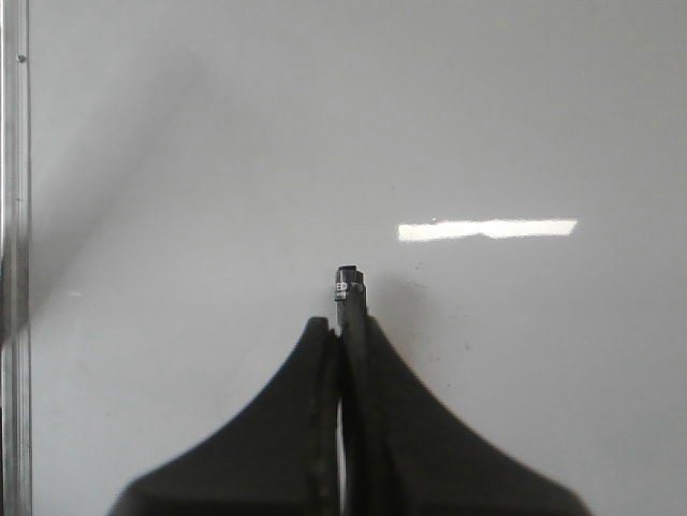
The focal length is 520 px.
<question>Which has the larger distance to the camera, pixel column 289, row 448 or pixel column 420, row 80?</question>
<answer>pixel column 420, row 80</answer>
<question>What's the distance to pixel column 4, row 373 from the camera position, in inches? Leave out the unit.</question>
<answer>15.2</answer>
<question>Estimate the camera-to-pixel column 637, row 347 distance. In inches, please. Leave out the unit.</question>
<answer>14.8</answer>
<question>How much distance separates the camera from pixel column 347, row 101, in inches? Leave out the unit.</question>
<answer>15.5</answer>
